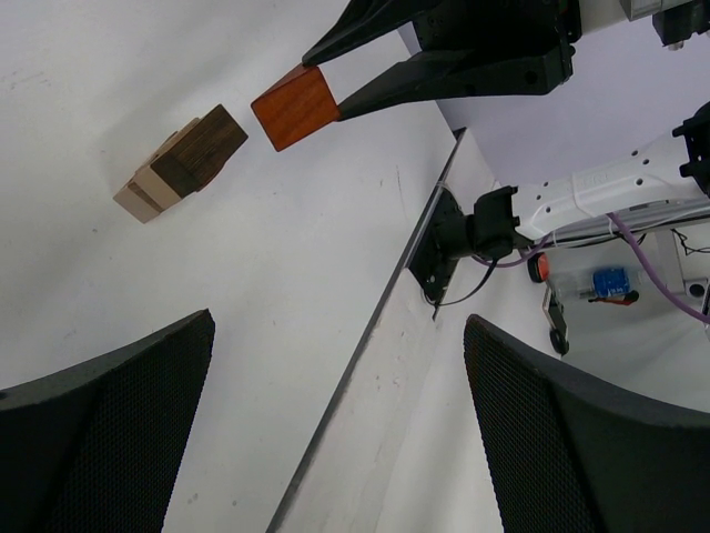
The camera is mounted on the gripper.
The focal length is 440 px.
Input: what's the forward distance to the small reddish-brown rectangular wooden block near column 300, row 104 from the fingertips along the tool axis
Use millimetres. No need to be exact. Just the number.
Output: 132
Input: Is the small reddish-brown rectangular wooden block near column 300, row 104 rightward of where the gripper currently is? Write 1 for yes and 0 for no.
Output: 0
